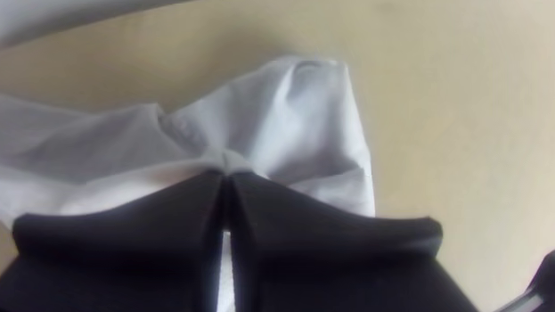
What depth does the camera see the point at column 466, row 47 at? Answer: 23.6 centimetres
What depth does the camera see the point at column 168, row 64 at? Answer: 30.1 centimetres
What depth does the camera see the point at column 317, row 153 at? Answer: 21.8 centimetres
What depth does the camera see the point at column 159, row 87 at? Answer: 29.8 centimetres
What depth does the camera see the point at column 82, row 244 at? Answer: 3.6 centimetres
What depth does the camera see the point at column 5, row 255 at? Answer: 29.9 centimetres
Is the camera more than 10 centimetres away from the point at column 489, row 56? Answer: Yes
